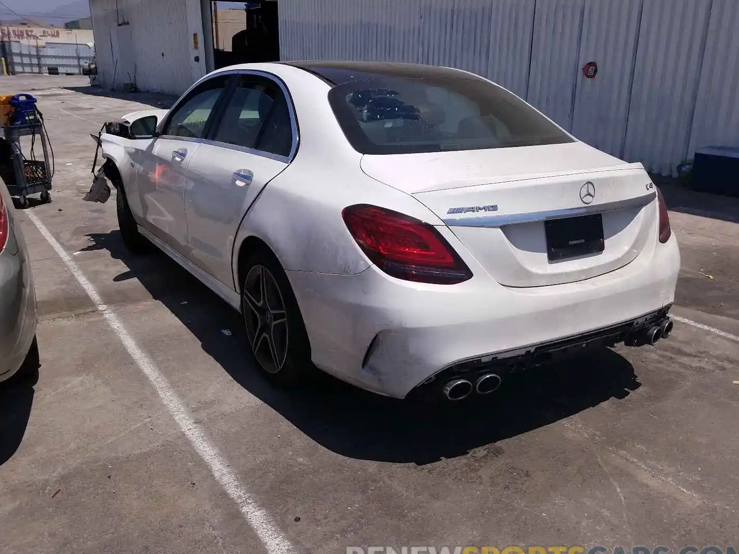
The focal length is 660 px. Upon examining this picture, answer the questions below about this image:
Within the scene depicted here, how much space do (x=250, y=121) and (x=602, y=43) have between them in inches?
316

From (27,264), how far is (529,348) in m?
2.44

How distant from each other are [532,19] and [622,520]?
10.2 m

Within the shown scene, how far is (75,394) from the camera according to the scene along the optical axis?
359cm

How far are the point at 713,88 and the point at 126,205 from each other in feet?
25.2

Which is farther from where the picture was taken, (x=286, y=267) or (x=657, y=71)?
(x=657, y=71)

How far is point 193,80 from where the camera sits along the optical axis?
952 inches

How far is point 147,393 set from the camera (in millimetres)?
3596

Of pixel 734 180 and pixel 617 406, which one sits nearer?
pixel 617 406

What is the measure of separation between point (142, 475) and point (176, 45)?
2599cm

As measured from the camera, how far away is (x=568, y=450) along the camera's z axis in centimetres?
309

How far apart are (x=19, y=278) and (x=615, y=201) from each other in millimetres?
2695

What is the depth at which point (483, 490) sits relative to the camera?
9.16 ft

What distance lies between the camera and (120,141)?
18.7 feet

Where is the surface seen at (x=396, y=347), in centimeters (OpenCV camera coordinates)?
(11, 29, 269)

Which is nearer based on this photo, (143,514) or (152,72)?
(143,514)

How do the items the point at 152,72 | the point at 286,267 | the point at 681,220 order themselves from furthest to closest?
the point at 152,72 > the point at 681,220 > the point at 286,267

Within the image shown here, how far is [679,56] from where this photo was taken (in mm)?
9255

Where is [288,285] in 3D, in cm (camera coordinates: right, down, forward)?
(-39, 4, 316)

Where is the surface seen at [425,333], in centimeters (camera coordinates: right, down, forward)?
(22, 22, 263)

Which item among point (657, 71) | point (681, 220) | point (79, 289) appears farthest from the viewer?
point (657, 71)

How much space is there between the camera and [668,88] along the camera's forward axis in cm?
945

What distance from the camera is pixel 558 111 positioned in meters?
11.1
